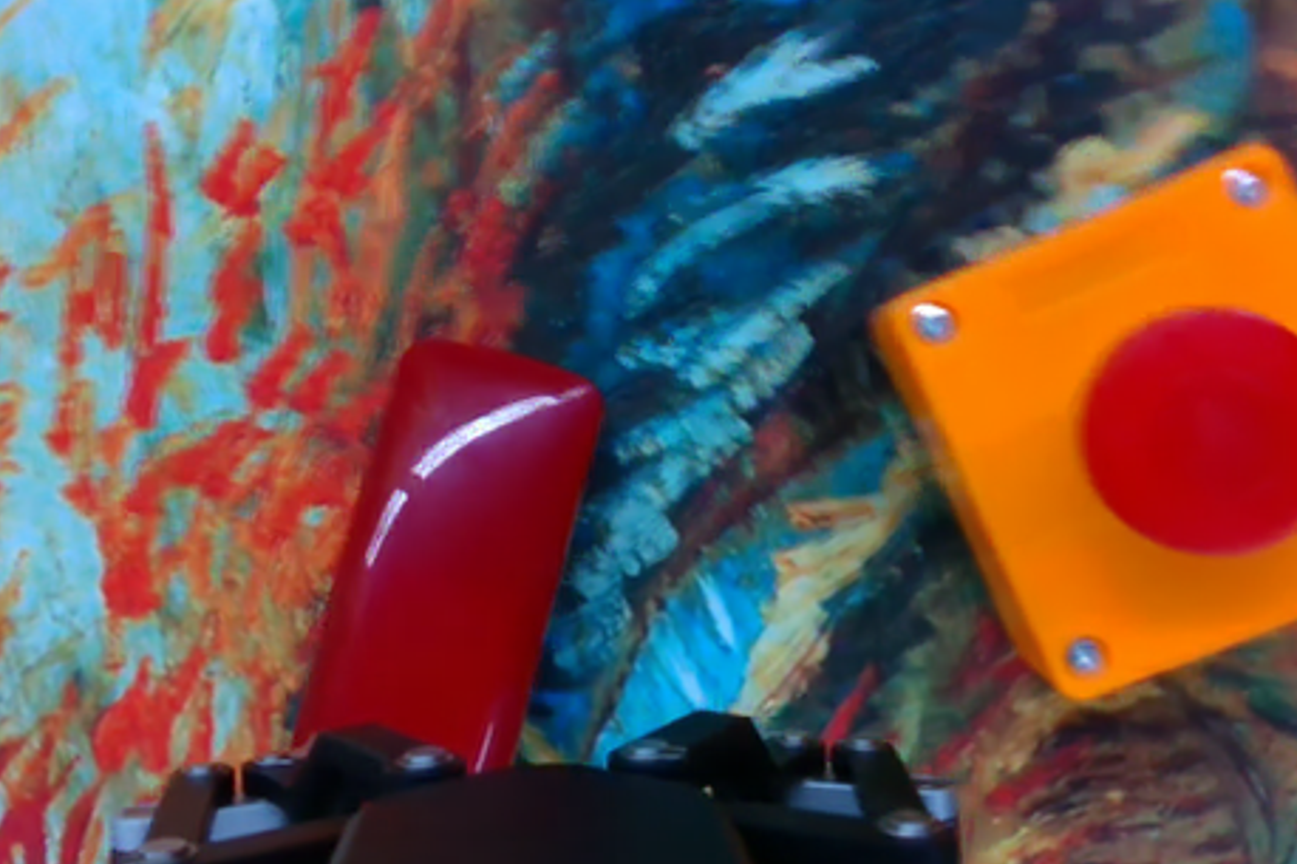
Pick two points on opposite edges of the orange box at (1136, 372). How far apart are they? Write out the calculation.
Actual size ≈ 7.8 cm
Edges: (1073, 227), (1251, 634)
Size in pixels = √((1251 - 1073)² + (634 - 227)²) = 444 px
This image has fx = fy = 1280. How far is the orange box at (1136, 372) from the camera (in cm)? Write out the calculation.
Distance from the camera = focal length · actual size / size in pixels = 1280 · 7.8 / 444 = 22.5 cm
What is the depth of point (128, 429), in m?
0.320
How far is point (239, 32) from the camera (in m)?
0.313
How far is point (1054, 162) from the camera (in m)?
0.289
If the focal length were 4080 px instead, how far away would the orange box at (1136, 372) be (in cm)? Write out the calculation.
Distance from the camera = focal length · actual size / size in pixels = 4080 · 7.8 / 444 = 71.7 cm
